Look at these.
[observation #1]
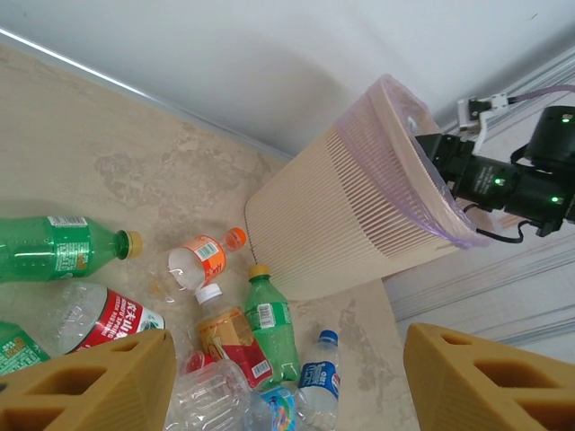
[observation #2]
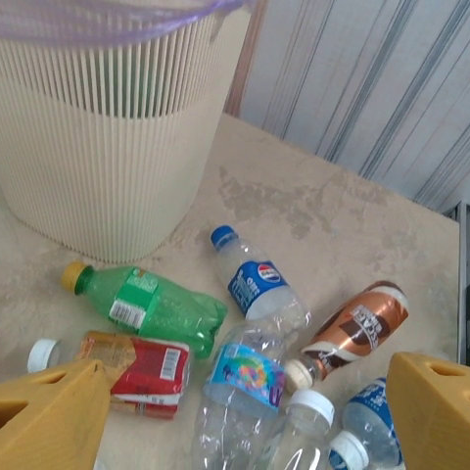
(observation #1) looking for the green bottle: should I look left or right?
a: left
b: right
a
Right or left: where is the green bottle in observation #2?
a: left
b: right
a
